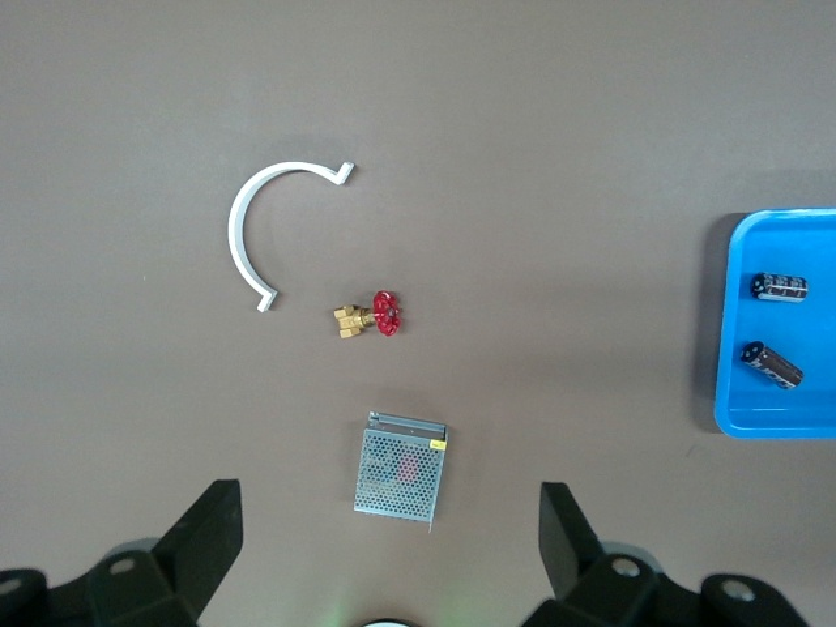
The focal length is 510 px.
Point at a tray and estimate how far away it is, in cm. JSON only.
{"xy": [780, 325], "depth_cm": 59.0}
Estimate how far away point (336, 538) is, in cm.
67.1
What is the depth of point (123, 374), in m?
0.638
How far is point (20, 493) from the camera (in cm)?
67.6
